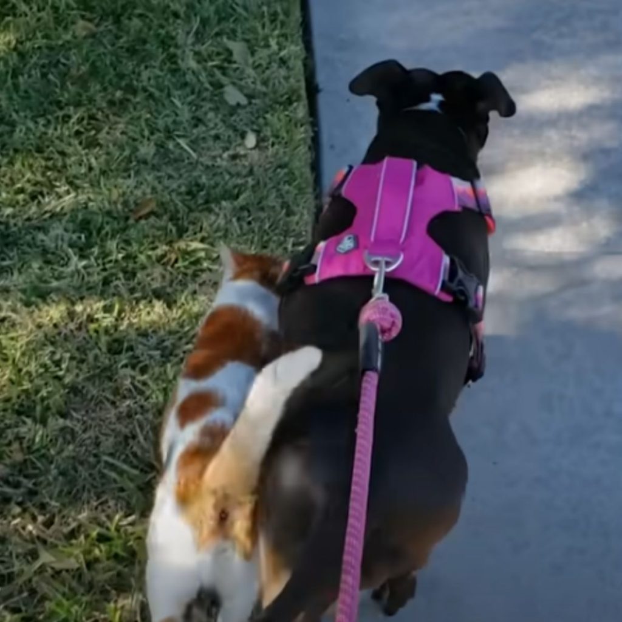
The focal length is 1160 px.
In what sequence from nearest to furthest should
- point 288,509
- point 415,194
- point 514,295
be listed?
point 288,509
point 415,194
point 514,295

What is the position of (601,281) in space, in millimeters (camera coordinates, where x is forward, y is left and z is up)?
(3555, -888, 90)

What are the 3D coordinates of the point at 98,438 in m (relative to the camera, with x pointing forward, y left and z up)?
(3.13, 0.57, -0.34)

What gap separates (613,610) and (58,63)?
2.49 meters

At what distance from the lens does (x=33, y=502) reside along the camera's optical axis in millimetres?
3008

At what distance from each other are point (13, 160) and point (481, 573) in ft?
6.39

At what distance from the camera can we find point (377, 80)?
3172 mm

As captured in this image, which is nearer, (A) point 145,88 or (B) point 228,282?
(B) point 228,282

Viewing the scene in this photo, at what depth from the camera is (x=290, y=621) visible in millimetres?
2137

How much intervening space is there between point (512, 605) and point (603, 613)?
0.22m

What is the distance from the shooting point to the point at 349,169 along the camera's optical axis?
295 centimetres

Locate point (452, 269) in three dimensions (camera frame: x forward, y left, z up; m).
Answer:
(2.62, -0.32, 0.09)

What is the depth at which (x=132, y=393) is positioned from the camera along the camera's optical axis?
10.5ft

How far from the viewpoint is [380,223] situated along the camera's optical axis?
2.64 meters

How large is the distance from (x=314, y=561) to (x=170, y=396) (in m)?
1.12

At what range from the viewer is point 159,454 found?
3051 mm

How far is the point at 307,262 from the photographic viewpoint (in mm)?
2799

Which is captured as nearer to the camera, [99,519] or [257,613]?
[257,613]

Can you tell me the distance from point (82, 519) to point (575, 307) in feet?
5.14

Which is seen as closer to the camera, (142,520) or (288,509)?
(288,509)

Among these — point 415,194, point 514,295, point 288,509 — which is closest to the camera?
point 288,509

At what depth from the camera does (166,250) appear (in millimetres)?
3523

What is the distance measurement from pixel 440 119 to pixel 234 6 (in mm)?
1271
